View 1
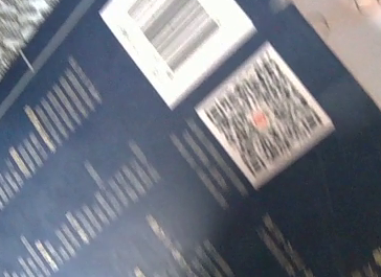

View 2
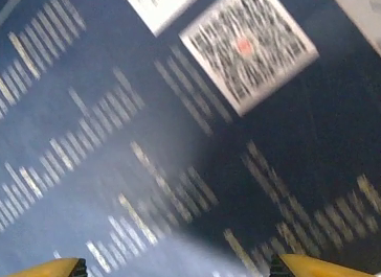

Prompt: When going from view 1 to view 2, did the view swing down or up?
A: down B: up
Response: A

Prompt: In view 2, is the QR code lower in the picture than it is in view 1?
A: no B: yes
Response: A

